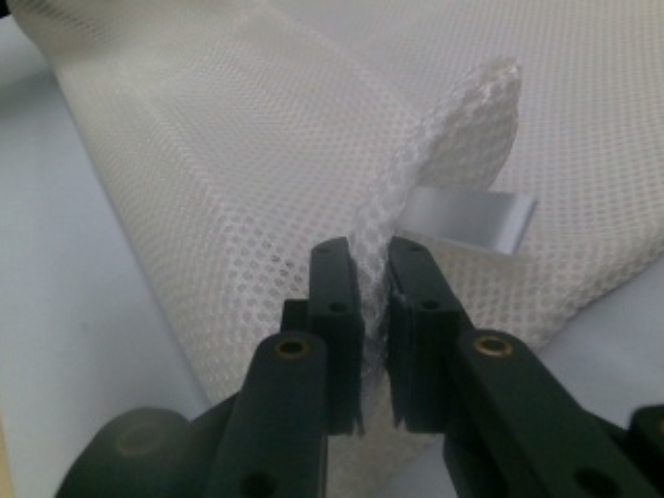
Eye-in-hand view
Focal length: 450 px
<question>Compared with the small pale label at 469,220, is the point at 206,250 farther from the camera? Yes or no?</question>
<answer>yes</answer>
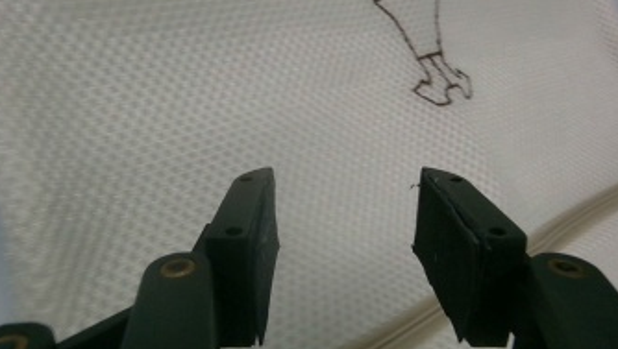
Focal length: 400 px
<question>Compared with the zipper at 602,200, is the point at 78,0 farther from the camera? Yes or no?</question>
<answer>no</answer>
